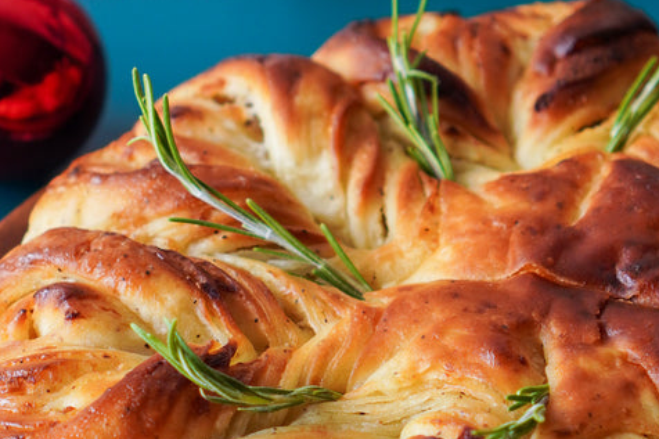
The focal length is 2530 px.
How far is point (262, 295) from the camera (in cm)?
57.7
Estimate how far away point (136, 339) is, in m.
0.57
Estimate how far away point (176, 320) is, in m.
0.57
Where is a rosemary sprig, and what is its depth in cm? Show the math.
Position in the image: (248, 211)
Edges: (133, 86), (360, 297)
Apparent size = sqrt((360 - 133)^2 + (297 - 86)^2) = 310 px
Physical size ≈ 7.2 cm
Distance from the camera = focal length * physical size / apparent size = 2530 * 7.2 / 310 = 58.8 cm
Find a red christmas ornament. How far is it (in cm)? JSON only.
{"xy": [4, 78], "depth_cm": 70.3}
